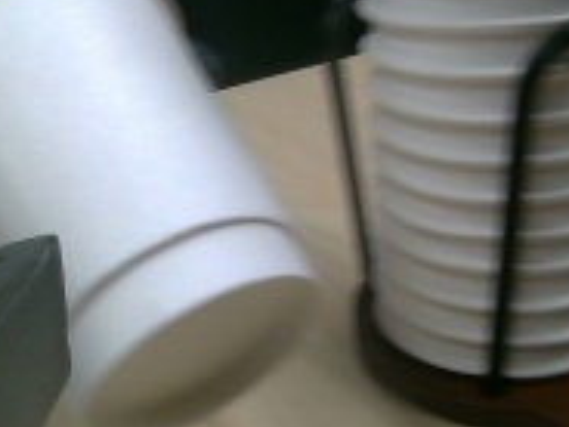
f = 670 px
The cup at x=106, y=184 or the point at x=199, y=391, farther from camera?
=> The point at x=199, y=391.
Say which is more distant from the camera: the point at x=143, y=81 or the point at x=564, y=150.
=> The point at x=564, y=150.
the point at x=493, y=301 further from lens than the point at x=196, y=202
Write 1 for yes and 0 for no.
=> 1
the depth at the point at x=521, y=310? A rough figure will do.
=> 21 cm.
I'd like the distance from the camera to the point at x=434, y=283. A rough figure will do.
=> 22 cm.
